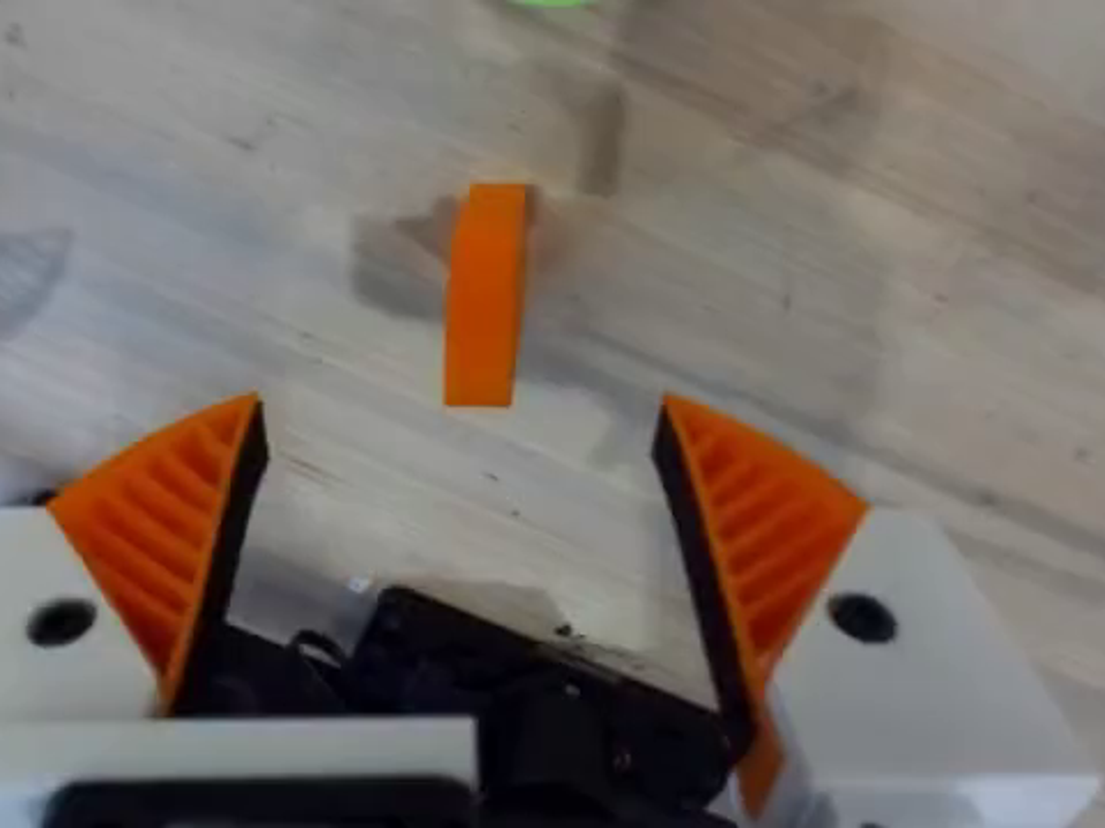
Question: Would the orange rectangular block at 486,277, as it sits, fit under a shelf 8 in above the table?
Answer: Yes.

